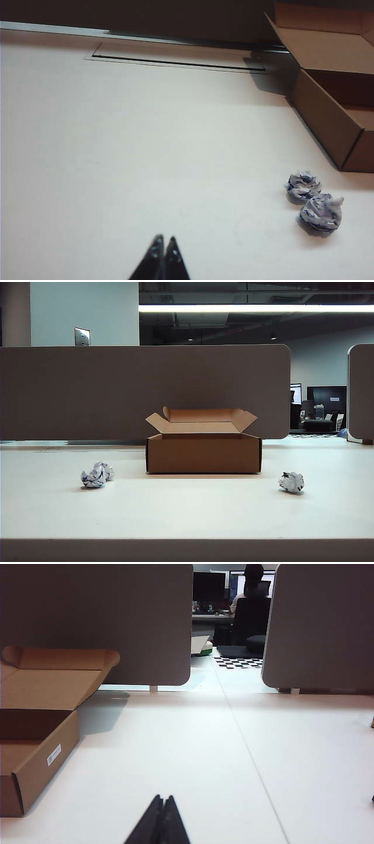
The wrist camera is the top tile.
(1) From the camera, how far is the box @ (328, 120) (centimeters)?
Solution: About 36.0 cm
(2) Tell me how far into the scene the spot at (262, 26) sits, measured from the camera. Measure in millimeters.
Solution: About 659 mm
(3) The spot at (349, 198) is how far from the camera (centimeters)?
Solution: About 29.8 cm
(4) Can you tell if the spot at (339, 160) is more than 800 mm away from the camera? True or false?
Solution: False
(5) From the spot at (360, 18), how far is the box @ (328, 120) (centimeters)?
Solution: About 40.0 cm
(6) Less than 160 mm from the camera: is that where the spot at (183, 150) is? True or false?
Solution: False
